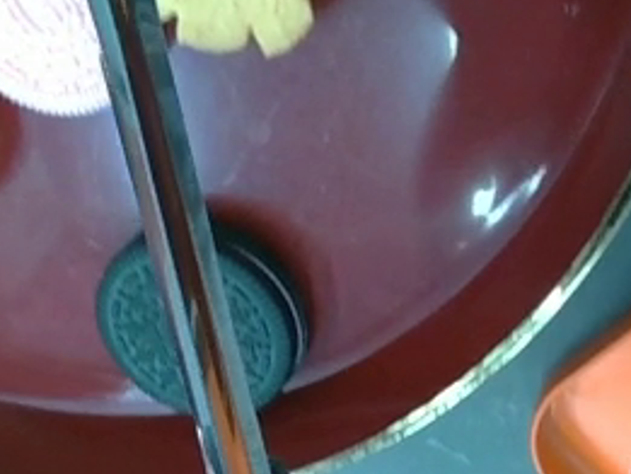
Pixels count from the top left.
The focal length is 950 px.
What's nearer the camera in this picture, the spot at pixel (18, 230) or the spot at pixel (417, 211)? the spot at pixel (417, 211)
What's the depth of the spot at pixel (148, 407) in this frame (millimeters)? 241 millimeters
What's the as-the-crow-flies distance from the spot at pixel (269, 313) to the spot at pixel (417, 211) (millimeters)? 37 millimeters
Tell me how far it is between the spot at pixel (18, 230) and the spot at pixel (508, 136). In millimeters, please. 116 millimeters
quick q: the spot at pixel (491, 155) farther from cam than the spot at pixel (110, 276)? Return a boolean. false
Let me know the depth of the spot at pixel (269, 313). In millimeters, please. 201 millimeters
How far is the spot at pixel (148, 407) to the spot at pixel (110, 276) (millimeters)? 45 millimeters
